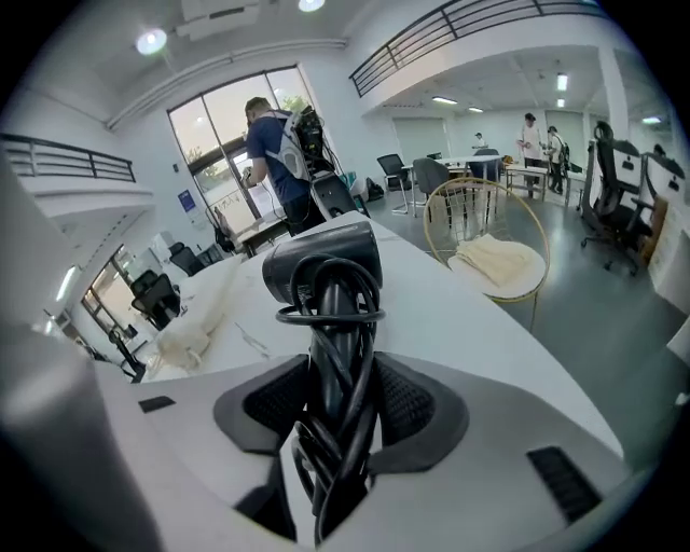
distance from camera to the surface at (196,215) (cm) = 291
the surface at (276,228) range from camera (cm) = 137
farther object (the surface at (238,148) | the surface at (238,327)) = surface at (238,148)
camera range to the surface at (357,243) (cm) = 12
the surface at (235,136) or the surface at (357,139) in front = surface at (235,136)
